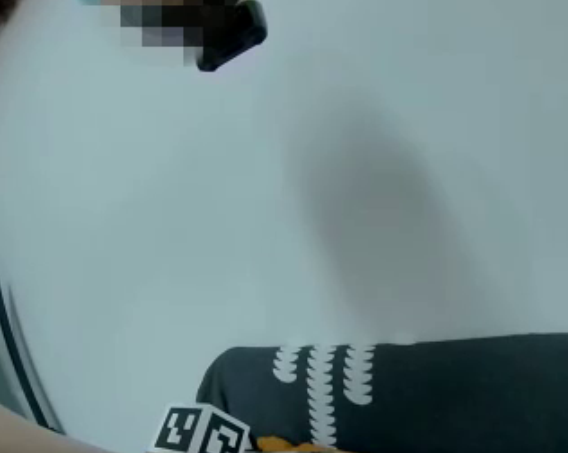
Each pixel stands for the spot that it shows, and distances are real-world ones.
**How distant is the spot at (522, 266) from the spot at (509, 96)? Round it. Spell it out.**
Twenty-eight centimetres.

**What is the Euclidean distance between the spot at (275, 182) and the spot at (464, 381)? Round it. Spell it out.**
Forty-six centimetres.

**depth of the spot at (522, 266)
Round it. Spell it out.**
Thirty-four centimetres.

